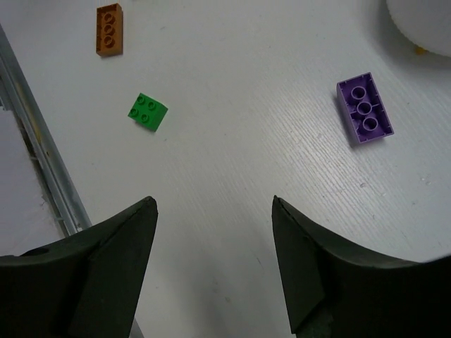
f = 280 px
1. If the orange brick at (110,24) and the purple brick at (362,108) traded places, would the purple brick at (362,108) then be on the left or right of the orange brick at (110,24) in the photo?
left
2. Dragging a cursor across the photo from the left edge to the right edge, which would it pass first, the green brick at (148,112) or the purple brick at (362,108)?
the green brick
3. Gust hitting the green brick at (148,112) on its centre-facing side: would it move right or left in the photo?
left
